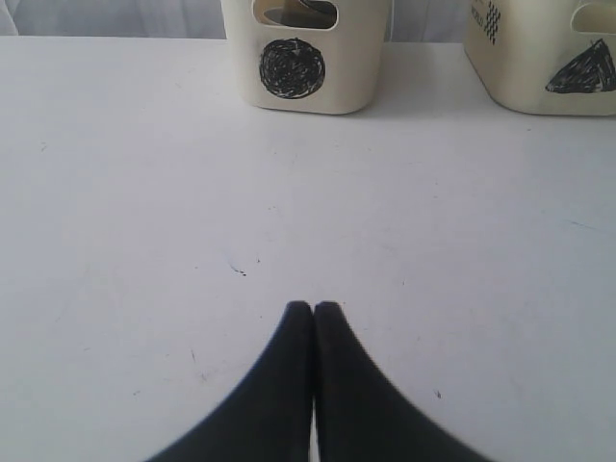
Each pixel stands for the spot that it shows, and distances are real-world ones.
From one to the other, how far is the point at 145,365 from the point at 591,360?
25.7 centimetres

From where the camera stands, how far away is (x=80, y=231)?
1.174 ft

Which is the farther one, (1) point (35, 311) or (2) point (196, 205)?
(2) point (196, 205)

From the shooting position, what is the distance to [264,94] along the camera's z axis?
0.491 meters

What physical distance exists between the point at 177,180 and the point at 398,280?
0.687 ft

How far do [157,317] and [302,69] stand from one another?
0.913ft

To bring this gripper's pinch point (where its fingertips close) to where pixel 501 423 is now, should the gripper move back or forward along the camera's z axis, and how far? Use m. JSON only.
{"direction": "forward", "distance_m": 0.127}

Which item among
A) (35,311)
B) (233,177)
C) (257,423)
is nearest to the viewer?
(257,423)

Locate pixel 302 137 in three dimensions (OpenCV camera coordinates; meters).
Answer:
(-0.004, -0.073, 0.474)

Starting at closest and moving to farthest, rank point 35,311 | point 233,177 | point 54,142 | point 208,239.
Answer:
point 35,311, point 208,239, point 233,177, point 54,142

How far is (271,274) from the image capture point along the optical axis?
1.069 ft

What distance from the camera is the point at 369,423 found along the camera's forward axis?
0.222ft

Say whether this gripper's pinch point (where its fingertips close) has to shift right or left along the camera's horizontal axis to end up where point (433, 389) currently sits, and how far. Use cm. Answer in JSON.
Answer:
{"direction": "right", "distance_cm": 6.8}

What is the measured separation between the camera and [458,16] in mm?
683

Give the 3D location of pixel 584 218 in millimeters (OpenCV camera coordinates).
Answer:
(223, 7, 383)

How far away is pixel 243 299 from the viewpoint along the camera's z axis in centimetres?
30.8

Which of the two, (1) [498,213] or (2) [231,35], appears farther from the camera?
(2) [231,35]

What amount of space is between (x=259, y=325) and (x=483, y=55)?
44.0cm

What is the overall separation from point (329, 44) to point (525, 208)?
0.226 metres

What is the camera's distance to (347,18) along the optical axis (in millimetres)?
428

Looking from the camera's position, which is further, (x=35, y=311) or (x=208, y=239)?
(x=208, y=239)

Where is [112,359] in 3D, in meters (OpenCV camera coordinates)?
(-0.110, 0.085, 0.272)

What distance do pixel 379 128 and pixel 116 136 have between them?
0.263 m

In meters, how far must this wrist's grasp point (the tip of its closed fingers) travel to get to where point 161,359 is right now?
0.182

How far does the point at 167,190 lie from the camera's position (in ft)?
1.314

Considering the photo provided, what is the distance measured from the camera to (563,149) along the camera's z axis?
46.4 cm

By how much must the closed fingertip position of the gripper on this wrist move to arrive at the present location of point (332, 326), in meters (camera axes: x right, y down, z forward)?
(0.004, -0.007, -0.018)
